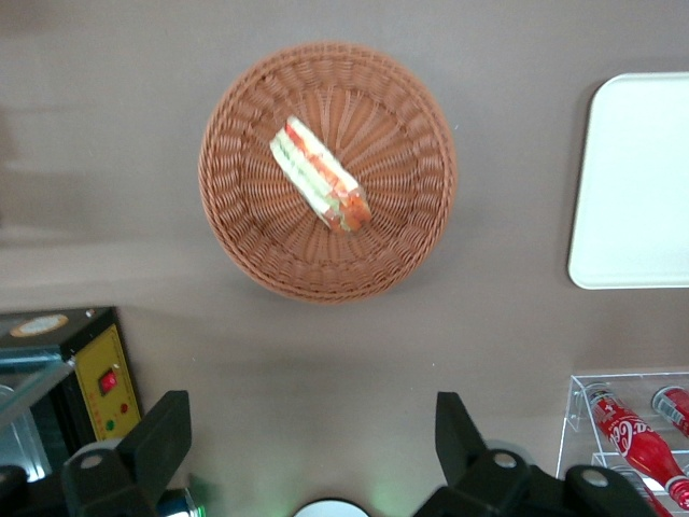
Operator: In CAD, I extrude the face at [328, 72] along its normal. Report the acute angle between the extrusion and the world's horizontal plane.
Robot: 39°
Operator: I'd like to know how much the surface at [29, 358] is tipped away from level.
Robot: 16°
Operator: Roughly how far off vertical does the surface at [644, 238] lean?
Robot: 90°
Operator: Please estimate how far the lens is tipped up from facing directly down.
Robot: 16°
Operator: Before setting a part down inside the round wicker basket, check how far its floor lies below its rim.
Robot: 1.7in
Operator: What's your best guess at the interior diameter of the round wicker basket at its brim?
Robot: 10.9in
